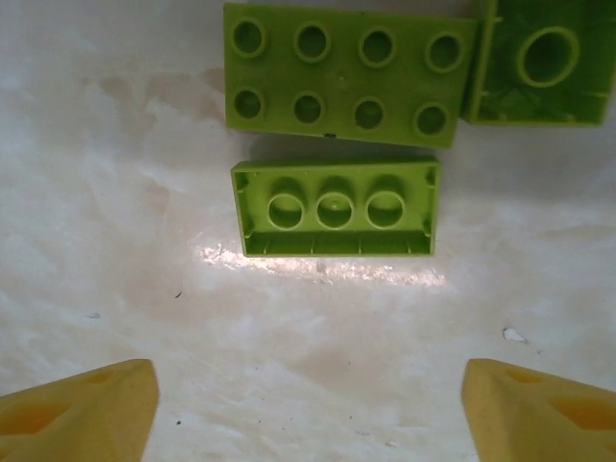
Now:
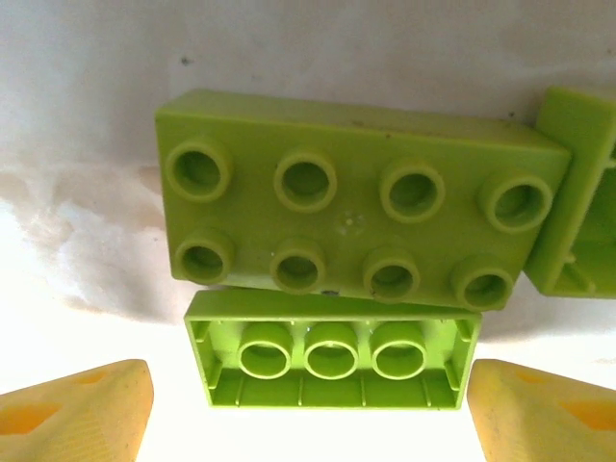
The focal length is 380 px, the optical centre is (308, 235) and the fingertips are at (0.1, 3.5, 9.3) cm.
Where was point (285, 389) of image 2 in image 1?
[301, 242]
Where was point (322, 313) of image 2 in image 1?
[326, 164]
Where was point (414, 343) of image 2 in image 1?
[394, 193]
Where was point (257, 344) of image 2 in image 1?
[280, 203]
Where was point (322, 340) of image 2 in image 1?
[328, 192]
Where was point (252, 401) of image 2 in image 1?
[276, 251]
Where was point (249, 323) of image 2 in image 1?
[275, 185]
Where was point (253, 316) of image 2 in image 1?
[278, 166]
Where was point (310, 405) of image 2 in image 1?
[319, 253]
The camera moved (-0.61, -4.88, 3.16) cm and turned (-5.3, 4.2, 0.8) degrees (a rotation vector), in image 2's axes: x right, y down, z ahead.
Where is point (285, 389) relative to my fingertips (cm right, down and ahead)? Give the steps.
Match in image 1: (301, 242)
Lens distortion: small
Without the rotation = (301, 242) rotated by (5.3, -4.2, -0.8) degrees = (273, 207)
Parallax in y = 207 - 389 = -182 px
Pixels from centre = 207 - 235 = -28 px
Depth = (focal length × move down - pixels from centre × move ahead) / parallax = (380 × (-4.88) - (-28) × 3.16) / (-182) = (-1854.4 - (-88.48)) / (-182) = -1765.92 / (-182) = 9.7 cm
Right of the camera = (x - centre x) × depth / focal length = (285 - 308) × 9.7 / 380 = -0.6 cm
Down from the camera = (y - centre y) × depth / focal length = (389 - 235) × 9.7 / 380 = 3.9 cm
Offset = (right, down, depth) - fingertips = (-0.6, 3.9, 9.7) - (0.1, 3.5, 9.3) = (-0.7, 0.4, 0.4) cm
Between the fingers? yes
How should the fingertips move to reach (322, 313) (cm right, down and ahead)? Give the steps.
Match in image 1: (326, 164)
Lens distortion: small
Without the rotation = (326, 164) rotated by (5.3, -4.2, -0.8) degrees = (297, 127)
Parallax in y = 127 - 313 = -186 px
Pixels from centre = 127 - 235 = -108 px
Depth = (focal length × move down - pixels from centre × move ahead) / parallax = (380 × (-4.88) - (-108) × 3.16) / (-186) = (-1854.4 - (-341.28)) / (-186) = -1513.12 / (-186) = 8.1 cm
Right of the camera = (x - centre x) × depth / focal length = (322 - 308) × 8.1 / 380 = 0.3 cm
Down from the camera = (y - centre y) × depth / focal length = (313 - 235) × 8.1 / 380 = 1.7 cm
Offset = (right, down, depth) - fingertips = (0.3, 1.7, 8.1) - (0.1, 3.5, 9.3) = (0.2, -1.8, -1.2) cm
Between the fingers? no
